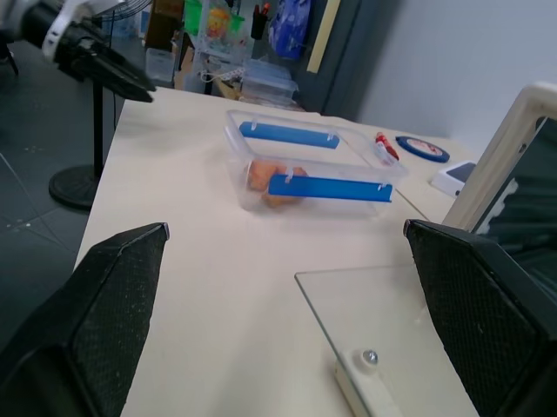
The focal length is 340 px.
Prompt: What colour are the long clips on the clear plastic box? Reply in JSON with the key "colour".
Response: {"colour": "blue"}

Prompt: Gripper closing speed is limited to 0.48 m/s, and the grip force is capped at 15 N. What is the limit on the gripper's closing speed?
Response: The gripper's closing speed is limited to 0.48 m/s.

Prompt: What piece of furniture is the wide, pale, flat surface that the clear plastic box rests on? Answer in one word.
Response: Table

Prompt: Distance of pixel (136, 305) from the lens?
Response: 0.076 metres

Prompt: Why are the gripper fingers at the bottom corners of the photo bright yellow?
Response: They aren't yellow; they're black.

